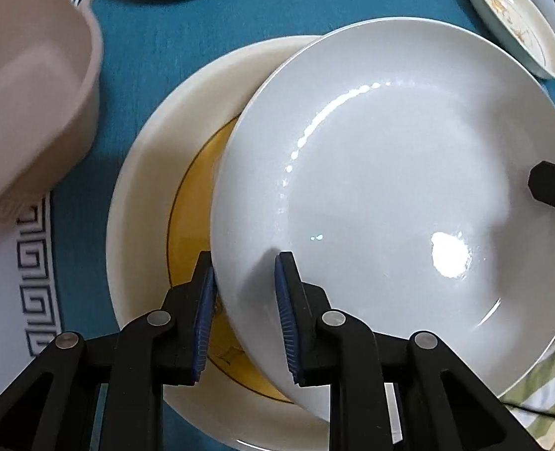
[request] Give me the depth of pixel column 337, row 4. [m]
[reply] 0.181 metres
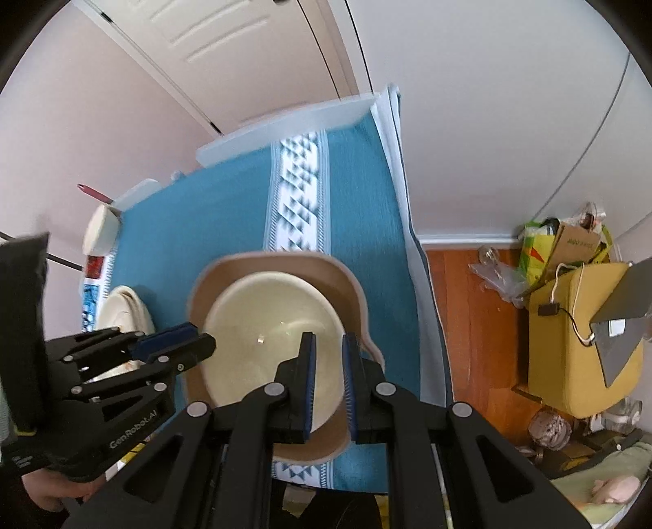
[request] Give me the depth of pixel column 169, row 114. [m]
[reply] 0.837 metres
